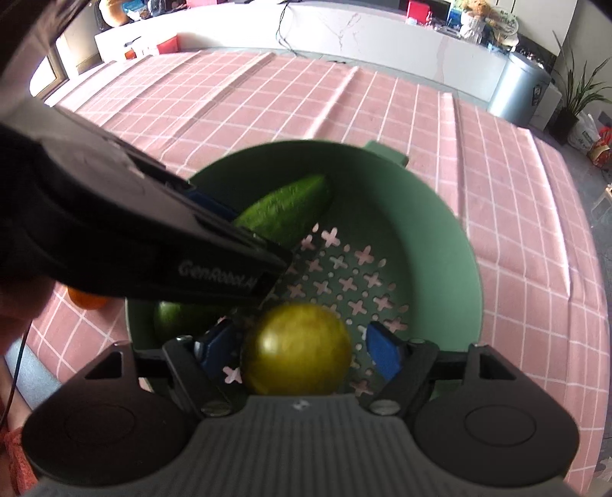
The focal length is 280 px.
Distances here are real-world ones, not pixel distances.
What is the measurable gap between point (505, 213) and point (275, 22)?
1.657 metres

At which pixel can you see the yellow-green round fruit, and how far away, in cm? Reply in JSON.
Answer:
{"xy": [298, 350], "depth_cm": 11.6}

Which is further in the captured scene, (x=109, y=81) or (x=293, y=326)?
(x=109, y=81)

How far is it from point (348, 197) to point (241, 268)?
14.8cm

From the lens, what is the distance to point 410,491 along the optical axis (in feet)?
0.104

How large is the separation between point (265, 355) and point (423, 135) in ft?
1.105

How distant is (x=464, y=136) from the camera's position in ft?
1.087

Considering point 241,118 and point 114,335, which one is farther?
point 241,118

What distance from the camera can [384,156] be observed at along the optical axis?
179 millimetres

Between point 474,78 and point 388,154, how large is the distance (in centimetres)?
157.4

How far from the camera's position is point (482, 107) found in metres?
1.157

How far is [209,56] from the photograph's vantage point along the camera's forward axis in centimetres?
46.1

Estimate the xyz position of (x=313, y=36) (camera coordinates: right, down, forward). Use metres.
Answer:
(0.066, -1.245, 1.255)

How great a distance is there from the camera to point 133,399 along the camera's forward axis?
0.173 feet

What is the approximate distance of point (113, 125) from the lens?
34.5 centimetres

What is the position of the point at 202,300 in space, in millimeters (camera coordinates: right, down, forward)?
(-27, 11, 73)

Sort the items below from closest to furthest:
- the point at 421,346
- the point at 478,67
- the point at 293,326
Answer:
the point at 421,346 → the point at 293,326 → the point at 478,67

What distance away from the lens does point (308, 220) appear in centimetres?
18.0
